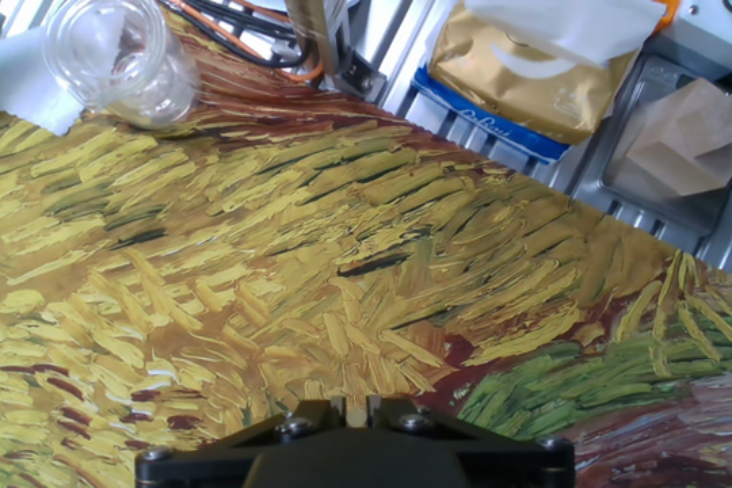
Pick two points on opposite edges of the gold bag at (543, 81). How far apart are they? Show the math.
Real size ≈ 13.2 cm
Edges: (435, 50), (611, 101)
Size in the image = √((611 − 435)² + (101 − 50)²) = 183 px
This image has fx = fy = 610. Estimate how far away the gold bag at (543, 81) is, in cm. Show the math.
Depth = focal length × real size ÷ size in the image = 610 × 13.2 ÷ 183 = 44.0 cm
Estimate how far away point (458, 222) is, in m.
0.520
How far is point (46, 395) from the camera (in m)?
0.510
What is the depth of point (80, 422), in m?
0.508
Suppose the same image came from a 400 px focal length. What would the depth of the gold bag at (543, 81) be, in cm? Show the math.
Depth = focal length × real size ÷ size in the image = 400 × 13.2 ÷ 183 = 28.9 cm
